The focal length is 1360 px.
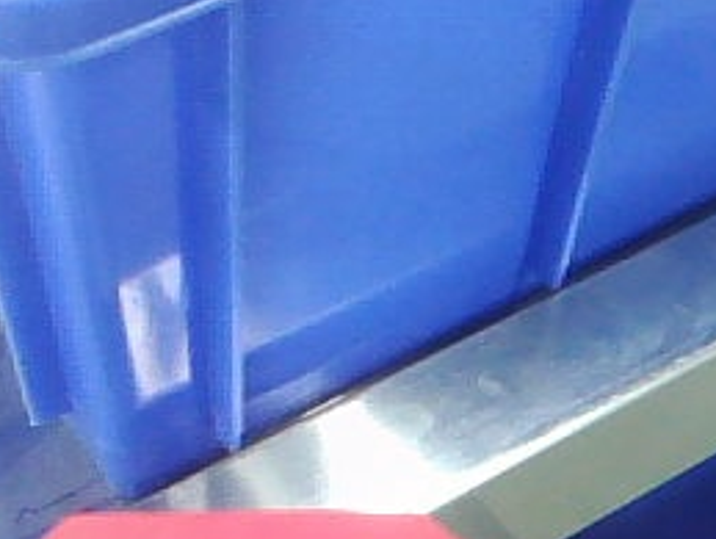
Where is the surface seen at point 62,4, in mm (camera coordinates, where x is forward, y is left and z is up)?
(199, 43, 39)

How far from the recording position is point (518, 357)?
344mm

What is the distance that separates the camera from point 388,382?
33.8cm

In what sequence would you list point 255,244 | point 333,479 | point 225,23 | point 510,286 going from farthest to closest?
point 510,286, point 333,479, point 255,244, point 225,23

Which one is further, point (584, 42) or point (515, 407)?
point (515, 407)

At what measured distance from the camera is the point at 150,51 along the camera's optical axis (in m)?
0.229

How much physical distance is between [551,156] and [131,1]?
0.146 metres

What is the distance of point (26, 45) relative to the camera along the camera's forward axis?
20.2cm

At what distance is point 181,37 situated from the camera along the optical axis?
0.752 ft

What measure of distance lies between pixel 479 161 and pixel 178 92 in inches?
3.74

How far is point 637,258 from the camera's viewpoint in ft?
1.208

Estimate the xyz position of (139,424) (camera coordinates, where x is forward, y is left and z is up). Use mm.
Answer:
(305, 49, -35)

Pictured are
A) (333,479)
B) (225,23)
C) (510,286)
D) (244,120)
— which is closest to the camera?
(225,23)

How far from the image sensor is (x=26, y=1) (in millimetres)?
198

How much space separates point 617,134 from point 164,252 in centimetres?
12.6

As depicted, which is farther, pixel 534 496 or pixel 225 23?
pixel 534 496

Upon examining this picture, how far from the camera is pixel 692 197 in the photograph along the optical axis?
38.4cm

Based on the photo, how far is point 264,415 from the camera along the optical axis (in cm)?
32.6

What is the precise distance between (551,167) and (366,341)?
61 millimetres

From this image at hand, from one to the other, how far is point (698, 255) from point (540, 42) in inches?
3.91

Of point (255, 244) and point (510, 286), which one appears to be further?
point (510, 286)

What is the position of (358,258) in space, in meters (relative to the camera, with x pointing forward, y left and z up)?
(0.310, 0.000, 0.002)

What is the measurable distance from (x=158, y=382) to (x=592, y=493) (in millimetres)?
127
